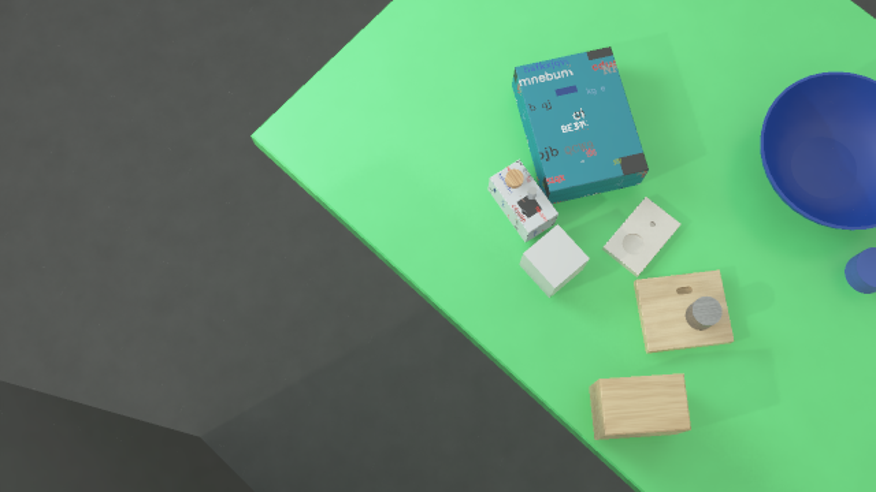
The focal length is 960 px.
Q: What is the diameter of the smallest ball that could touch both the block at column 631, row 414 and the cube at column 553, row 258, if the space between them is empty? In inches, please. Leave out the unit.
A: 4
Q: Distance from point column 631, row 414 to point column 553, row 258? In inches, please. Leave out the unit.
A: 6
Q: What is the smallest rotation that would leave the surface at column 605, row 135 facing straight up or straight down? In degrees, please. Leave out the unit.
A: 0
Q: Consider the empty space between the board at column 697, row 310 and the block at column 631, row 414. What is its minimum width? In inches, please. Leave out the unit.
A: 1
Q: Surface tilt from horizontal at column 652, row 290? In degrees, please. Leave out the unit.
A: 0
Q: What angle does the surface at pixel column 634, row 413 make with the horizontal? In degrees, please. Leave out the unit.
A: 0
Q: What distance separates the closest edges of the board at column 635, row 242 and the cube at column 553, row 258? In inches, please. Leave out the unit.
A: 1
